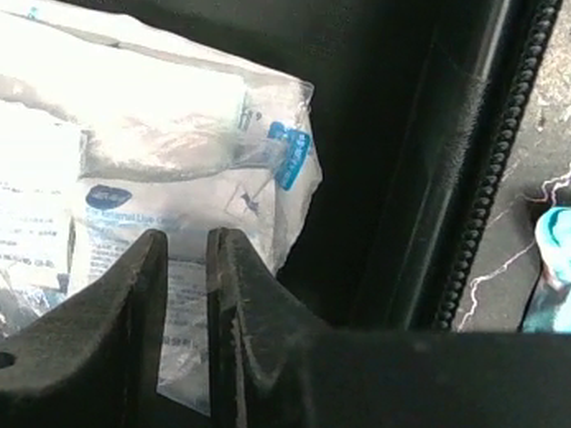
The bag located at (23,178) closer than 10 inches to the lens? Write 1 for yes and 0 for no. 1
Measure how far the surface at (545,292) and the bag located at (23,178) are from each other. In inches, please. That's roughly 5.6 inches.
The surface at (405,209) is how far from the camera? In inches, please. That's 5.5 inches.
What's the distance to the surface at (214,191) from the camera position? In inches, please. Estimated at 6.0 inches.
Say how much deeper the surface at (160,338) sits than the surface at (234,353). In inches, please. 2.3 inches behind.
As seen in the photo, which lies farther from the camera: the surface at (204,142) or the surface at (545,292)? It's the surface at (545,292).
